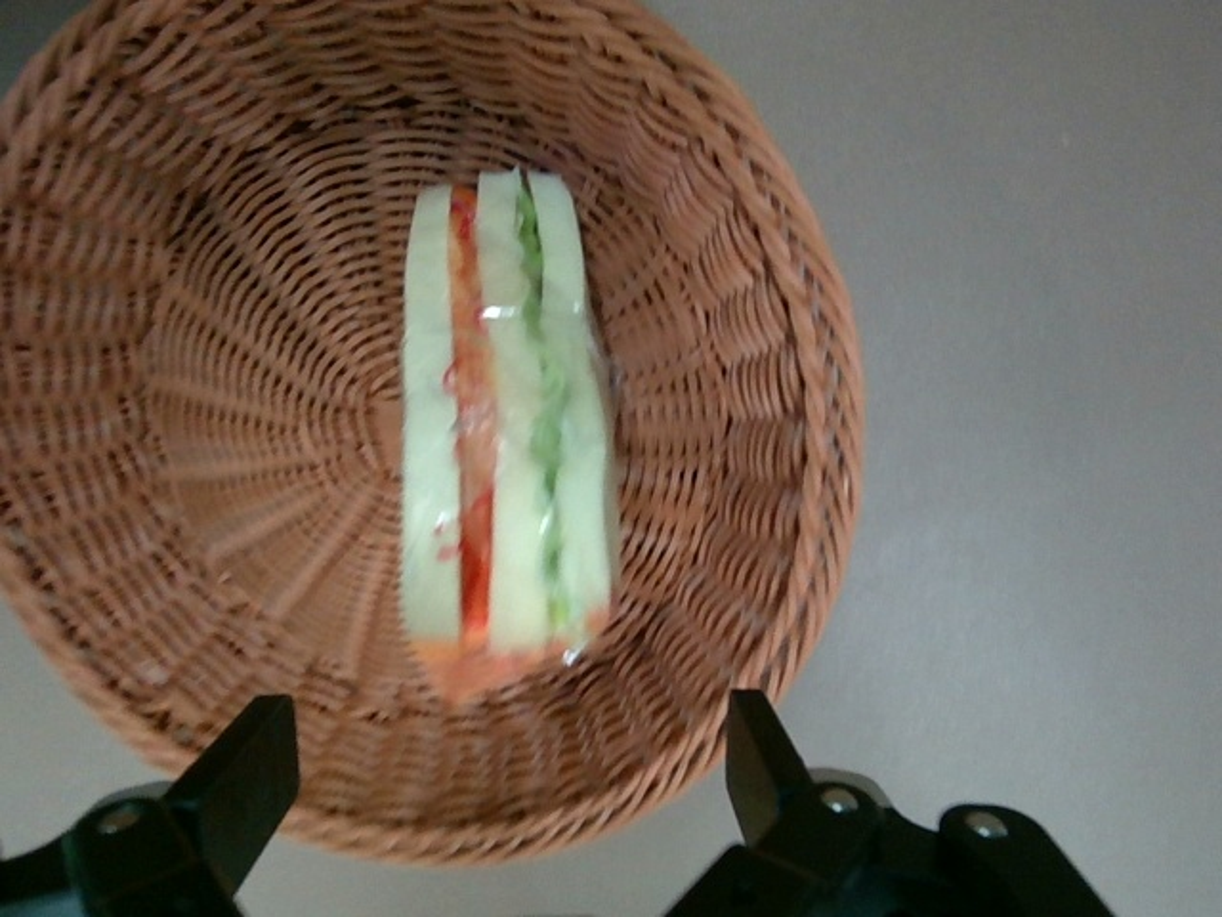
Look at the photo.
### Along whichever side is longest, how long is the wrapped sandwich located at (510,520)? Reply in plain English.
That's around 5.9 inches.

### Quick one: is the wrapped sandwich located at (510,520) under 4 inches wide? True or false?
True

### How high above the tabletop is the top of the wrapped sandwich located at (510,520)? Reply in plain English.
Its top is 3.7 inches up.

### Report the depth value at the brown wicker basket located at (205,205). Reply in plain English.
About 10.1 inches from the camera.

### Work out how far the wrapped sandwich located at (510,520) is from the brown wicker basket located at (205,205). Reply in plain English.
It comes to 6.8 inches.

